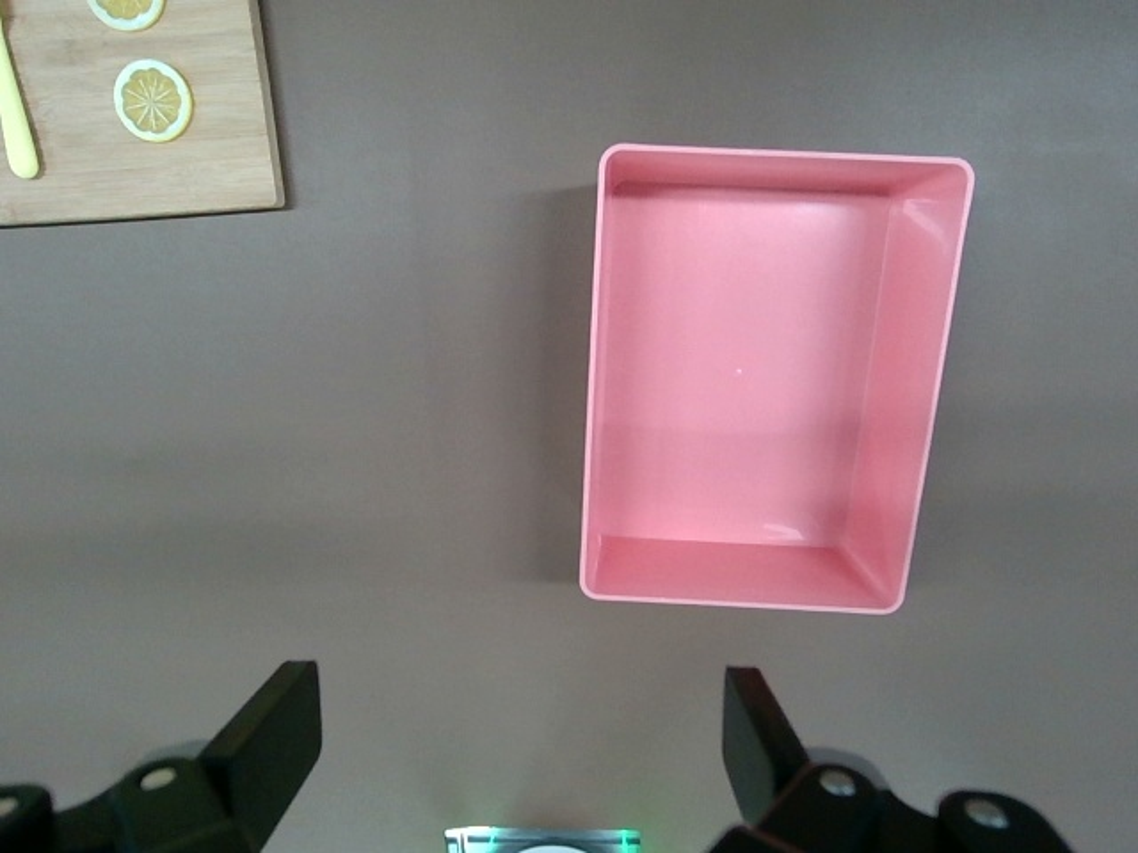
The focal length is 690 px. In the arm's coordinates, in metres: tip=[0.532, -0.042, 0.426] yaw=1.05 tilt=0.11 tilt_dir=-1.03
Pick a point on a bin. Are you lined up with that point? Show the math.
Bin: pixel (925, 356)
Where the gripper would land: (582, 394)
Offset right in the picture ≈ 0.246 m
Offset up in the picture ≈ 0.038 m
Picture right, in the arm's axes = (cos(yaw), sin(yaw)) = (cos(1.05), sin(1.05)) = (0.498, 0.867)
Picture up, in the arm's axes = (-sin(yaw), cos(yaw)) = (-0.867, 0.498)
Move = offset right × picture right + offset up × picture up = 0.246 × (0.498, 0.867) + 0.038 × (-0.867, 0.498) = (0.090, 0.232) m
New position = tip + move = (0.532, -0.042) + (0.090, 0.232) = (0.622, 0.190) m
Length of the move = √(0.090² + 0.232²) = 0.249 m
Lined up (within 0.02 m)? 0.249 ≥ 0.02, so no
